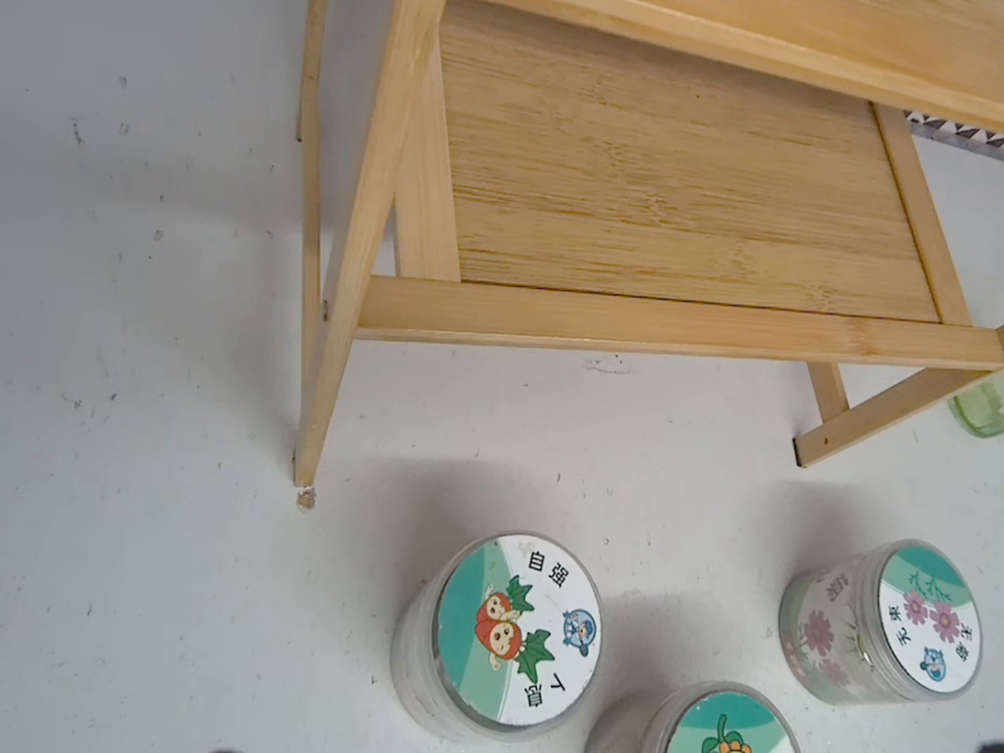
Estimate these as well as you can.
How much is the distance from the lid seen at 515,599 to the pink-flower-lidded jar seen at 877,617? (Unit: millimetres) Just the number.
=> 213
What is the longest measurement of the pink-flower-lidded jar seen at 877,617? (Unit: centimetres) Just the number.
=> 11
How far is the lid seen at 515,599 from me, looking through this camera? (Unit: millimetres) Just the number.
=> 322
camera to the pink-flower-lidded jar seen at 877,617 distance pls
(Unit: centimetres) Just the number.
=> 41
